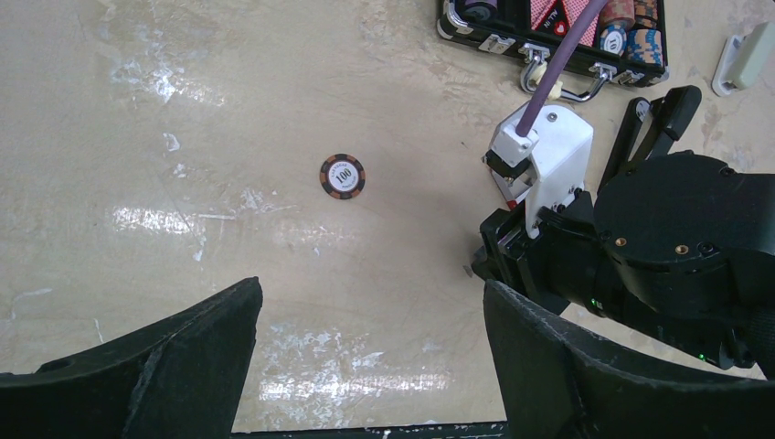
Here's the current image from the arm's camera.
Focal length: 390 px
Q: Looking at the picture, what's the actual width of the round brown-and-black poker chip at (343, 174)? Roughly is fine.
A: approximately 0.04 meters
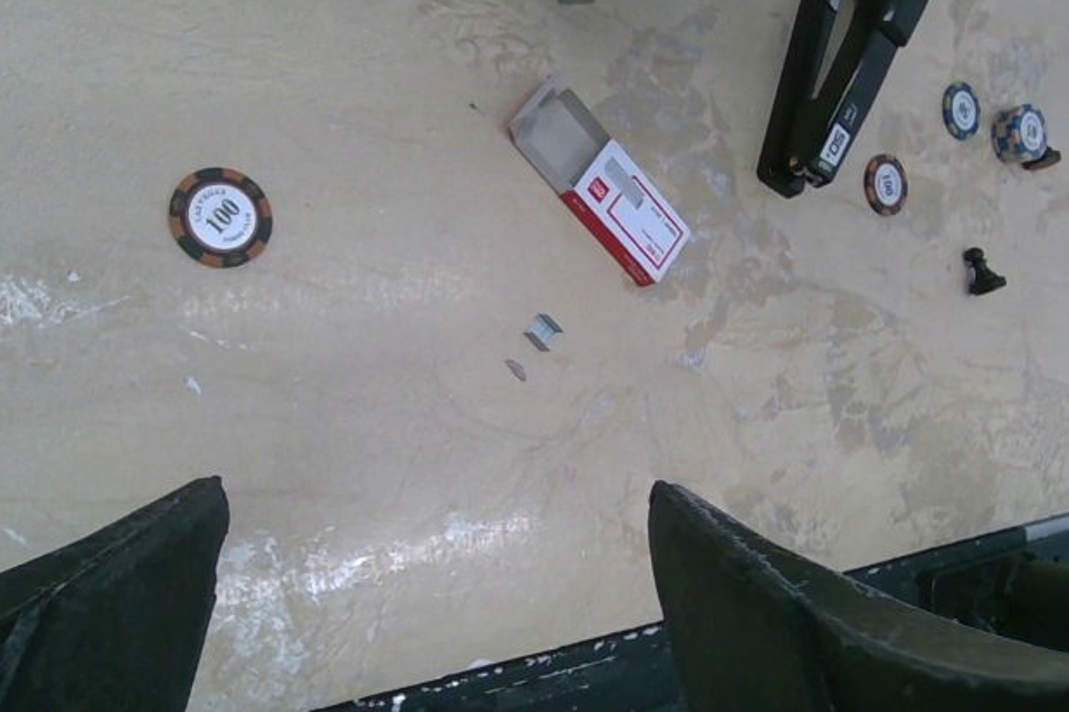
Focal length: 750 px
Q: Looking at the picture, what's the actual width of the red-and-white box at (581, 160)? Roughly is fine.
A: approximately 0.04 meters
